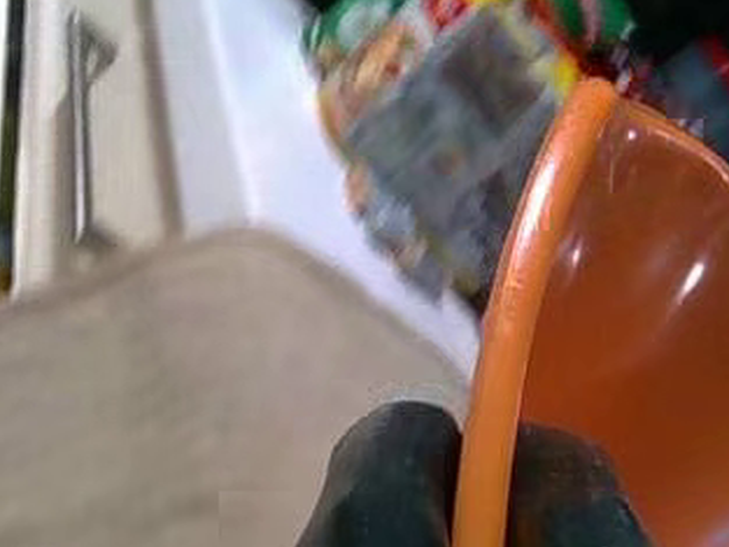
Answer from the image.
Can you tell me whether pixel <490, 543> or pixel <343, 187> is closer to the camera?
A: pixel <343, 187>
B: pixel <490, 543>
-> B: pixel <490, 543>
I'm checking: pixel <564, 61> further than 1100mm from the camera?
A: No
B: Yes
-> A: No
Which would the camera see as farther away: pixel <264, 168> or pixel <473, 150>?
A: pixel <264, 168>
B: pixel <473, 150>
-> B: pixel <473, 150>
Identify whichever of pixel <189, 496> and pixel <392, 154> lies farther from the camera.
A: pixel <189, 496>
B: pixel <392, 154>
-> B: pixel <392, 154>
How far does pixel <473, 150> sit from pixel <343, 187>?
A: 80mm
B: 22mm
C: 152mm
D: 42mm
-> A: 80mm
